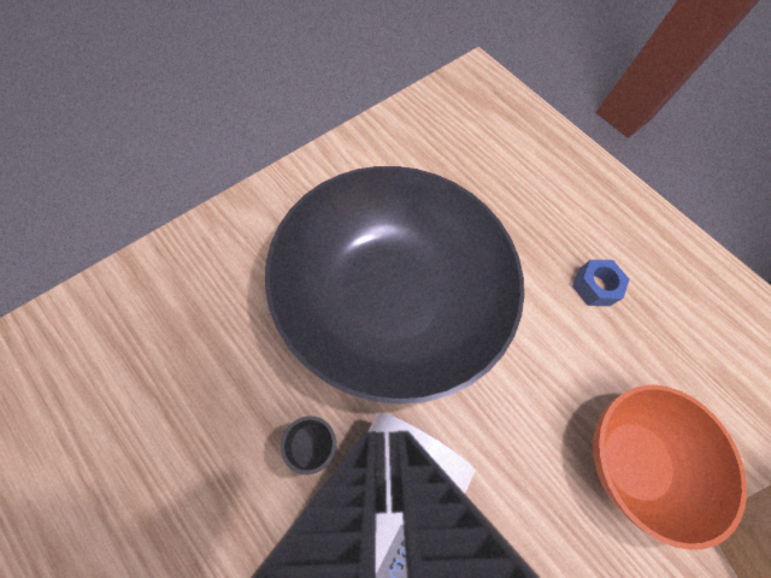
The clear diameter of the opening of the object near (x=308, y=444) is 2.6 cm.
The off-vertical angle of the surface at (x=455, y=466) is 59°.
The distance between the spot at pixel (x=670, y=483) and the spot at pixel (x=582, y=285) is 14.1 cm.
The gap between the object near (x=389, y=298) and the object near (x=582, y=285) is 6.5 cm.
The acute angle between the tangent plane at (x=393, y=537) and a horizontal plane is 5°.
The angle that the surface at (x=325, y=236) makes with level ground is 42°.
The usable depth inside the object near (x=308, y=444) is 3.1 cm.
